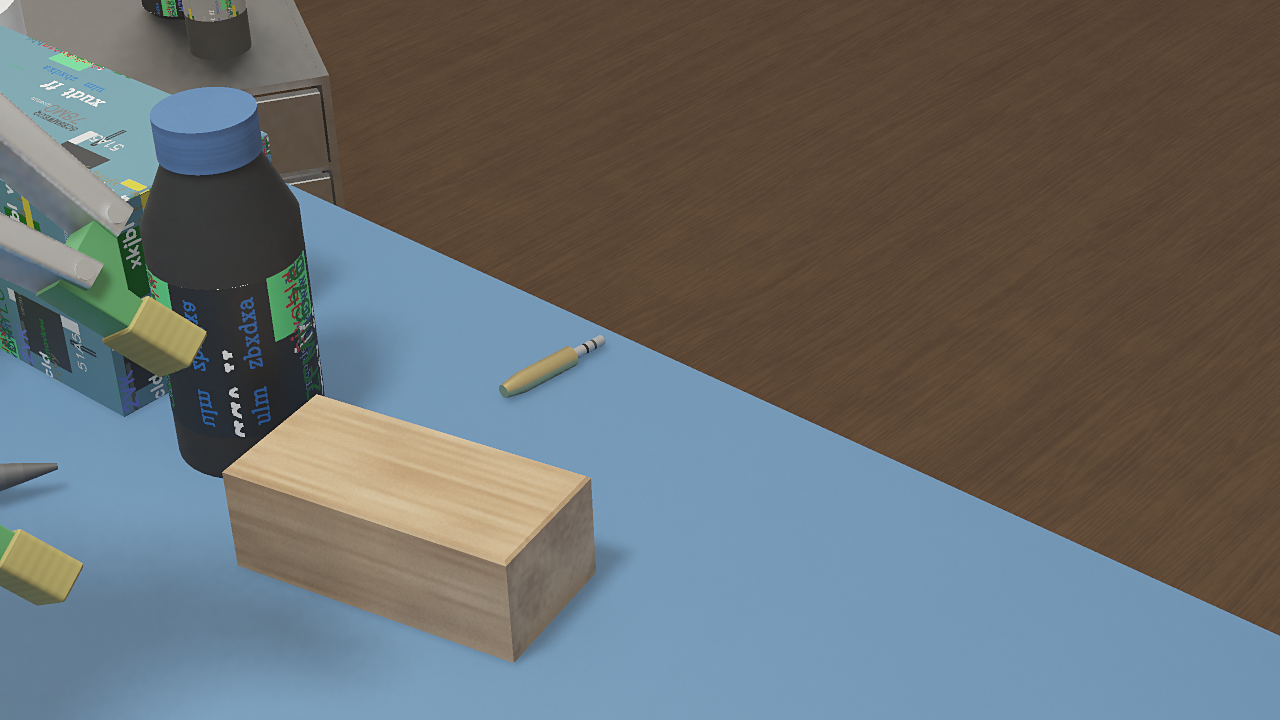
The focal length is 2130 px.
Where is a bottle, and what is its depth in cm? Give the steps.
Location: (228, 275)
Opposite edges: (151, 292), (307, 266)
Span in pixels = sqrt((307 - 151)^2 + (292 - 266)^2) = 158 px
Actual span: about 4.5 cm
Distance = focal length * actual span / span in pixels = 2130 * 4.5 / 158 = 60.7 cm
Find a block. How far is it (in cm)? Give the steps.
Location: (413, 525)
Opposite edges: (226, 470), (587, 581)
Span in pixels = sqrt((587 - 226)^2 + (581 - 470)^2) = 378 px
Actual span: about 10.4 cm
Distance = focal length * actual span / span in pixels = 2130 * 10.4 / 378 = 58.6 cm
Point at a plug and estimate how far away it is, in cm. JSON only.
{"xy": [547, 368], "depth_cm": 67.8}
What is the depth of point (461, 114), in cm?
299.3
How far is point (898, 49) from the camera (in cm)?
313.1
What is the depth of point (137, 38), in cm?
210.9
